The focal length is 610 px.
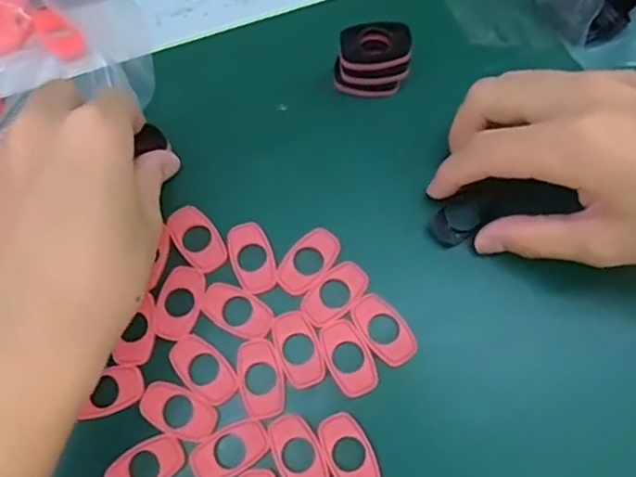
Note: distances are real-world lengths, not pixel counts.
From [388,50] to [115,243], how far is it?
14.7cm

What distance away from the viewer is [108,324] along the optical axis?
0.20 meters

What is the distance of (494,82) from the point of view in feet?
0.82

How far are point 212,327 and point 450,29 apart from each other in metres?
0.19

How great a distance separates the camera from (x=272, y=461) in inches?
9.70

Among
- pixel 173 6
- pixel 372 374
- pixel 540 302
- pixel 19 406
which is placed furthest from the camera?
pixel 173 6

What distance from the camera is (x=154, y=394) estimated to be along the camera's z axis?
0.830 feet

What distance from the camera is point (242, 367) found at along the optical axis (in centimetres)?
25.7

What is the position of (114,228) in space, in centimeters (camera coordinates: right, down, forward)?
(-7.0, -0.3, 21.0)

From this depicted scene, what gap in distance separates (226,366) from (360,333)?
5.8 centimetres

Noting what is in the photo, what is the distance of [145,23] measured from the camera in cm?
31.0

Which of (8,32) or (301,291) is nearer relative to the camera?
(301,291)

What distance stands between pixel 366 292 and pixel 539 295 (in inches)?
3.24

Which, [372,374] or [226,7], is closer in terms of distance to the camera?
[372,374]

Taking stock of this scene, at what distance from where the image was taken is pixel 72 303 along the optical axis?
19.6 centimetres

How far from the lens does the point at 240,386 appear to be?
0.26 metres

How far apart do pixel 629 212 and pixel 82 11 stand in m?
0.27

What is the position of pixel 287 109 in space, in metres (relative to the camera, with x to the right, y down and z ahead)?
(-0.015, -0.062, 0.296)

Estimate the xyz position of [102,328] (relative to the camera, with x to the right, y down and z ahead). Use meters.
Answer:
(-0.071, 0.029, 0.201)

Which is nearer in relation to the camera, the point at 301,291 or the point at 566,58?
the point at 301,291

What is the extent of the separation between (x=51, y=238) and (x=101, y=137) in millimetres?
39

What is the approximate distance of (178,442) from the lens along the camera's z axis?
0.821 ft

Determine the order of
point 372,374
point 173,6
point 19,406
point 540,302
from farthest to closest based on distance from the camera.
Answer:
point 173,6
point 540,302
point 372,374
point 19,406
